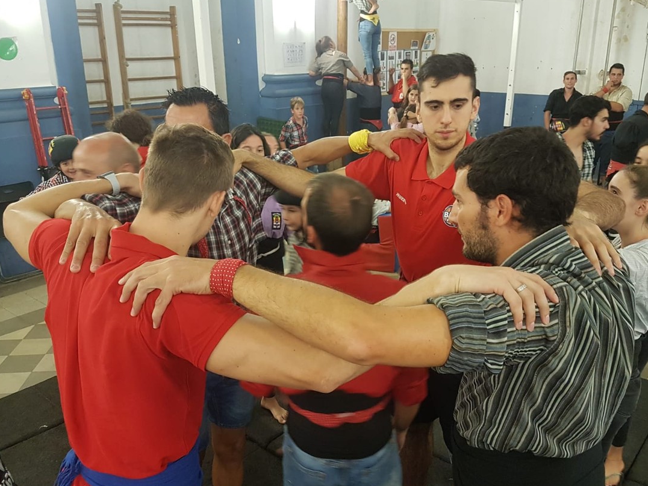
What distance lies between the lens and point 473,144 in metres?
1.30

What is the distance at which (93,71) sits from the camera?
682 cm

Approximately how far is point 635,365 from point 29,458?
2944 millimetres

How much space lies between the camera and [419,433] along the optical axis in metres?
2.21

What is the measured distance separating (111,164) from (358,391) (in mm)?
1325

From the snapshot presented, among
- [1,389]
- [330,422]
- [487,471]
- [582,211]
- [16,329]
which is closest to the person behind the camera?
[487,471]

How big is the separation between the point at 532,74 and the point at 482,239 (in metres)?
9.70

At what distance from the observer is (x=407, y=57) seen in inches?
397

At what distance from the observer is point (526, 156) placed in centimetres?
121

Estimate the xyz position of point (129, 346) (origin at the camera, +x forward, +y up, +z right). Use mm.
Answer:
(1206, -228, -428)

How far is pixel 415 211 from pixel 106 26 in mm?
6171

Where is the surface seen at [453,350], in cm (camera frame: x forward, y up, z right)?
(104, -21, 25)

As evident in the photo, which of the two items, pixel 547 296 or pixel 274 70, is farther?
pixel 274 70

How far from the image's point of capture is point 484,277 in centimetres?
111

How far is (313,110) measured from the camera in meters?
8.45

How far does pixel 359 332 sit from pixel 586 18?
989 cm

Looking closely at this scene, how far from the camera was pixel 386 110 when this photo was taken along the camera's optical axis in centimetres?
990

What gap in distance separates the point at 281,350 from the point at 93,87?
22.1 feet

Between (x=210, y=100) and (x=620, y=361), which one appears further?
(x=210, y=100)

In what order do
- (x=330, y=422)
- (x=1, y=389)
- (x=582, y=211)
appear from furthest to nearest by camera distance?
1. (x=1, y=389)
2. (x=582, y=211)
3. (x=330, y=422)

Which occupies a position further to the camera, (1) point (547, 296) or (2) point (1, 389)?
(2) point (1, 389)

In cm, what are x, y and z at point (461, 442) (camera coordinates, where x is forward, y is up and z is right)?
(140, -52, 36)

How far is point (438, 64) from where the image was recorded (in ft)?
7.20
